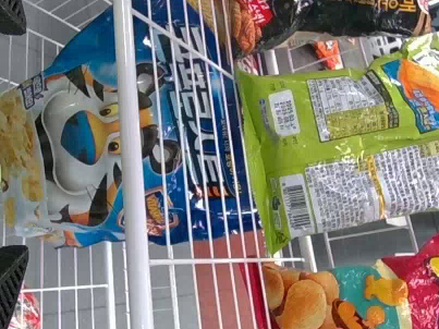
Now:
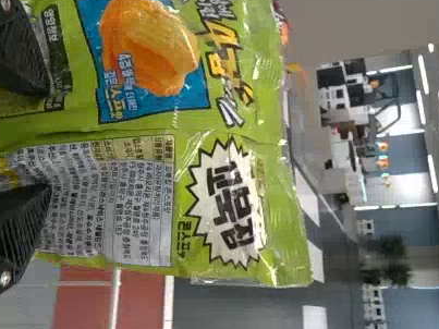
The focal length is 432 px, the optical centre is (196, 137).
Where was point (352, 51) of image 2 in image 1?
out of view
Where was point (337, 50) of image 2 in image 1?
hidden
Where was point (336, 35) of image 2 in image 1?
out of view
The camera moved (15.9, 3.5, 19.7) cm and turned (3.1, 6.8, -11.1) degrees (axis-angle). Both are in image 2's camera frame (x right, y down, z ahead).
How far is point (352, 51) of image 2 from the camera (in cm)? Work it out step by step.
Match in image 1: out of view, so can't triangulate
Depth ≈ 202.0 cm
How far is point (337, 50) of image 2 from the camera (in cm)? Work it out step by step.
Match in image 1: hidden, so can't triangulate
Depth ≈ 202.8 cm
